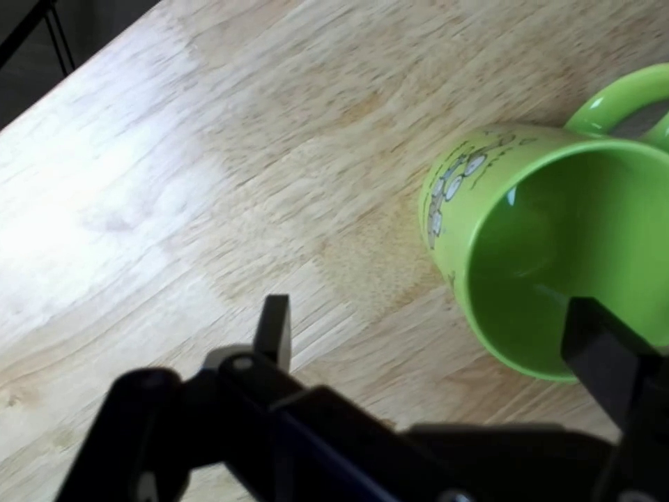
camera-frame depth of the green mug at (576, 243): 24.2 cm.
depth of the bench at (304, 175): 25.6 cm.
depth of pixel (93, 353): 28.6 cm.
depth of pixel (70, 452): 30.7 cm.
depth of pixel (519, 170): 16.1 cm.
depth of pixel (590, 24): 23.5 cm.
